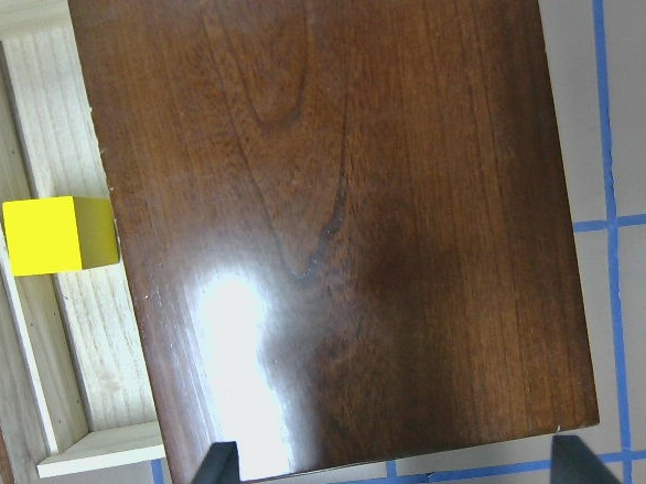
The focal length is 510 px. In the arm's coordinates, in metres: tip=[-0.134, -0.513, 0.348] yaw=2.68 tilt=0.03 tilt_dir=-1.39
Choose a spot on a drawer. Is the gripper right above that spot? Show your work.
Drawer: pixel (75, 407)
Where the gripper would land: (377, 350)
Error right in the picture ≈ -0.229 m
Error up in the picture ≈ -0.068 m
Picture right, in the arm's axes = (cos(yaw), sin(yaw)) = (cos(2.68), sin(2.68)) = (-0.895, 0.445)
Picture up, in the arm's axes = (-sin(yaw), cos(yaw)) = (-0.445, -0.895)
Move = error right × picture right + error up × picture up = -0.229 × (-0.895, 0.445) + (-0.068) × (-0.445, -0.895) = (0.235, -0.041) m
Goal = tip + move = (-0.134, -0.513) + (0.235, -0.041) = (0.101, -0.554) m
Distance to move = √(0.235² + (-0.041)²) = 0.239 m
Lined up (within 0.02 m)? 0.239 ≥ 0.02, so no
